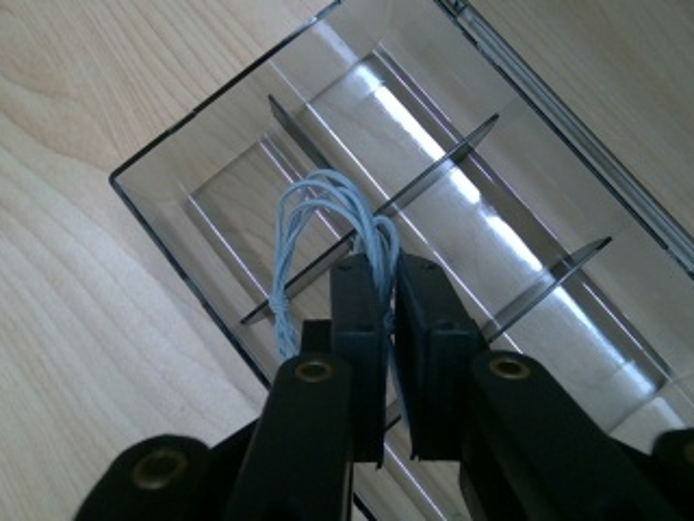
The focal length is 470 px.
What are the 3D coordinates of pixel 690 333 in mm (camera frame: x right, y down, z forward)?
(132, 28, 181)

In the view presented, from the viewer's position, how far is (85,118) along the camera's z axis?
0.662 feet

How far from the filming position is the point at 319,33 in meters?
0.16

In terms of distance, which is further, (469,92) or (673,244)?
(469,92)

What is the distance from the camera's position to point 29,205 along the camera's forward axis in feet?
0.65

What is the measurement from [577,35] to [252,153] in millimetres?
148

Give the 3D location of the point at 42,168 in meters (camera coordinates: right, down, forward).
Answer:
(-0.131, -0.040, 0.199)

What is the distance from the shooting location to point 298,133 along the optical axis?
0.20 metres

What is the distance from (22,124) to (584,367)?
0.25 m

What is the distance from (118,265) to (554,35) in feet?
0.68

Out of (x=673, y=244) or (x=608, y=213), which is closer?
(x=673, y=244)

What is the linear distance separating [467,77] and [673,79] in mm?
87

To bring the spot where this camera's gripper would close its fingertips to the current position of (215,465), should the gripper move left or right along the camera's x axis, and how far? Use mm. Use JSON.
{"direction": "left", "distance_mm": 23}

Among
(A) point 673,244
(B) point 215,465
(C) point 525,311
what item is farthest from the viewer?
(C) point 525,311

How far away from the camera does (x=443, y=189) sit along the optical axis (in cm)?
19.1

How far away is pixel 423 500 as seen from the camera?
17.8 cm

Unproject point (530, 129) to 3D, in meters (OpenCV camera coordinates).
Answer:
(0.075, -0.054, 0.193)

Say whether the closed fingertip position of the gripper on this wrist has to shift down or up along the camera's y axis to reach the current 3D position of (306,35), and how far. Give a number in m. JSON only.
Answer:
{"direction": "up", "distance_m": 0.082}

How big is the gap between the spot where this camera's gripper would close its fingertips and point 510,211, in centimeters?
9.9

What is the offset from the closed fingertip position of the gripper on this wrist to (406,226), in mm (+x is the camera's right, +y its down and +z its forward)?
(16, -20, 77)

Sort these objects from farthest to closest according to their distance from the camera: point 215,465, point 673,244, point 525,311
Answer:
1. point 525,311
2. point 673,244
3. point 215,465

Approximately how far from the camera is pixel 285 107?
191mm

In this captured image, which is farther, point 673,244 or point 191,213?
point 191,213

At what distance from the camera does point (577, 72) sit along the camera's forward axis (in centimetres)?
20.0

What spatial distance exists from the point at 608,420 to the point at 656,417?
0.02m

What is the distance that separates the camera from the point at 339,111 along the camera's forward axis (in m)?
0.20
